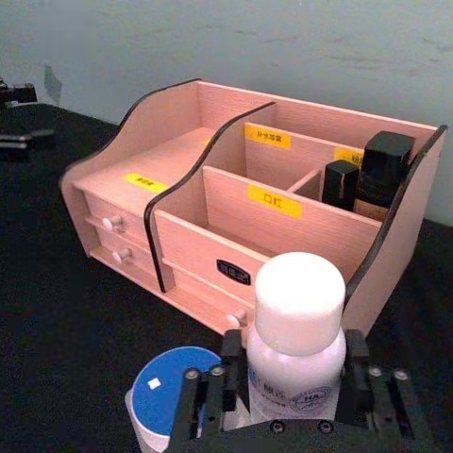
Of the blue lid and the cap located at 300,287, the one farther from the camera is the blue lid.
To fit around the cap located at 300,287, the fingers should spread 3 cm.
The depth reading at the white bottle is 13 cm.
